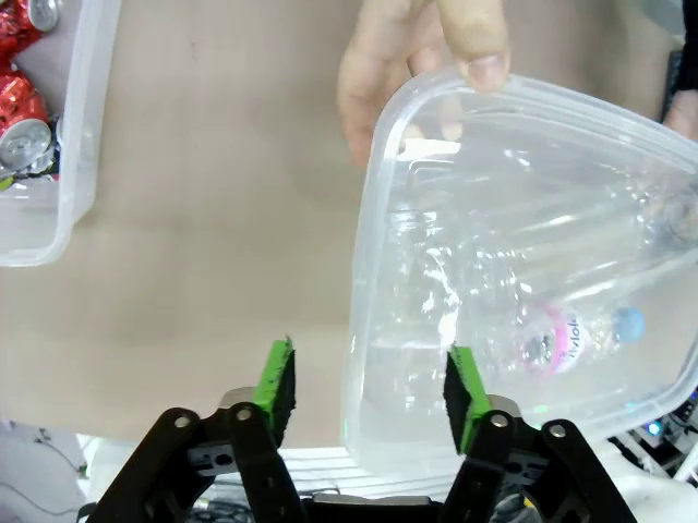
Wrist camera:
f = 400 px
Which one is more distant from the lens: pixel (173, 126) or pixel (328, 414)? Pixel (328, 414), it's more distant.
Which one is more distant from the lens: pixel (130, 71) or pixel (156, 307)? Pixel (156, 307), it's more distant.
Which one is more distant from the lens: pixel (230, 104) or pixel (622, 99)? Pixel (622, 99), it's more distant.
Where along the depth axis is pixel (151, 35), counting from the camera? Roughly 27.0 centimeters.
